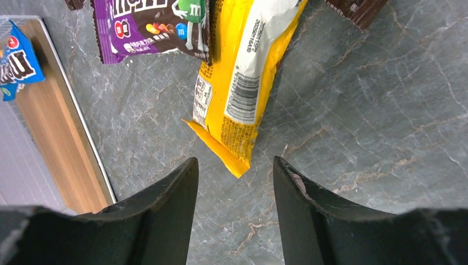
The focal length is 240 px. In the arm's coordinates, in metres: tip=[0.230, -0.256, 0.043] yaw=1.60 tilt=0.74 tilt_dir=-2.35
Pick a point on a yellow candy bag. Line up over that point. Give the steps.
Yellow candy bag: at (255, 23)
Where the gripper would land: (247, 153)
Error right in the image ~ 0.012 m
Error up in the image ~ 0.079 m
Image right, in the arm's axes = (cos(yaw), sin(yaw)) = (cos(1.60), sin(1.60)) = (-0.029, 1.000)
Image up, in the arm's axes = (-sin(yaw), cos(yaw)) = (-1.000, -0.029)
Move = error right * image right + error up * image up = 0.012 * (-0.029, 1.000) + 0.079 * (-1.000, -0.029) = (-0.079, 0.010) m
Goal = tip + move = (0.230, -0.256) + (-0.079, 0.010) = (0.151, -0.246) m
Length of the move = sqrt((-0.079)**2 + 0.010**2) = 0.080 m
Lined up to begin with (within 0.02 m)? 0.080 >= 0.02, so no
